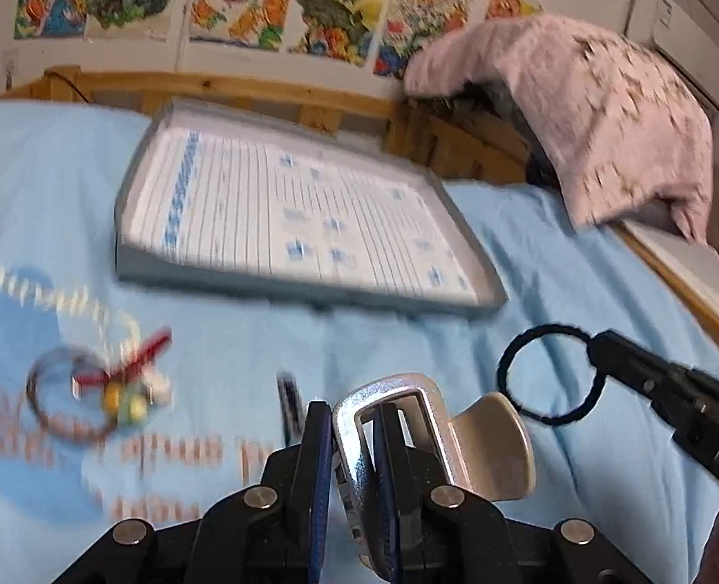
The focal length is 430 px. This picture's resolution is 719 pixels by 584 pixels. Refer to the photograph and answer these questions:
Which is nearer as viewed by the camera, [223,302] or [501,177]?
[223,302]

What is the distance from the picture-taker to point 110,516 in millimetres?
145

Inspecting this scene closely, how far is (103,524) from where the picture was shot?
5.45 inches

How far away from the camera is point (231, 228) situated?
34.6cm

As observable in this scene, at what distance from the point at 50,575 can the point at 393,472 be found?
153 mm

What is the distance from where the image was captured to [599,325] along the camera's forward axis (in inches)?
14.90

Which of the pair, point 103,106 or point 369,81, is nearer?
point 103,106

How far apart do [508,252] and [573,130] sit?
289 millimetres

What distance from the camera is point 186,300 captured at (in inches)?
11.22

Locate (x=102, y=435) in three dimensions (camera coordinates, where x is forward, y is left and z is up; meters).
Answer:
(0.189, 0.137, -0.076)

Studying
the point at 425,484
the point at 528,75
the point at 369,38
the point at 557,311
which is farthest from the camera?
the point at 369,38

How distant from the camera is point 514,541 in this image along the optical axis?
0.213 ft

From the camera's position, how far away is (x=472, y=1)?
105.0 centimetres

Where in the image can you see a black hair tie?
(551,373)

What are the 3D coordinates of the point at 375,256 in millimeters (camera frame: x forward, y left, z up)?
(403, -15, 34)

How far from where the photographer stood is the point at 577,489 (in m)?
0.25

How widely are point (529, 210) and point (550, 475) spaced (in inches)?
16.40

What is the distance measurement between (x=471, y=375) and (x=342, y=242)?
0.562 feet

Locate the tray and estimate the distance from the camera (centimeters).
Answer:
[302,214], 40.1 centimeters
